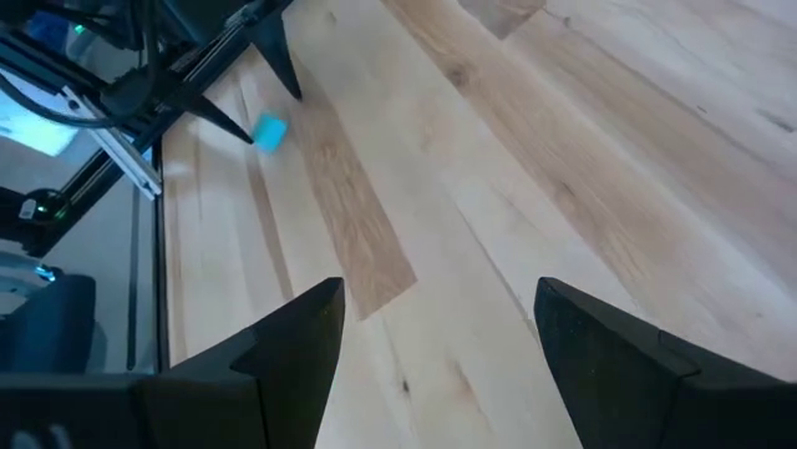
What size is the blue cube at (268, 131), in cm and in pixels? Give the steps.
Real span ≈ 3.7 cm
Edge pixels: (260, 150), (277, 115)
Span in pixels = √((277 − 260)² + (150 − 115)²) = 39 px
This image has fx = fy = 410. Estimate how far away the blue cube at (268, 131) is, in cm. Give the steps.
Distance from the camera = focal length × real span / span in pixels = 410 × 3.7 / 39 = 38.9 cm
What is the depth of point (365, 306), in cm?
25.5
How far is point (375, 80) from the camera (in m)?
0.34
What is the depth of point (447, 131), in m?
0.28
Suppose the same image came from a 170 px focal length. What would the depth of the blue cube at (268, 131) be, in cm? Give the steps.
Distance from the camera = focal length × real span / span in pixels = 170 × 3.7 / 39 = 16.1 cm
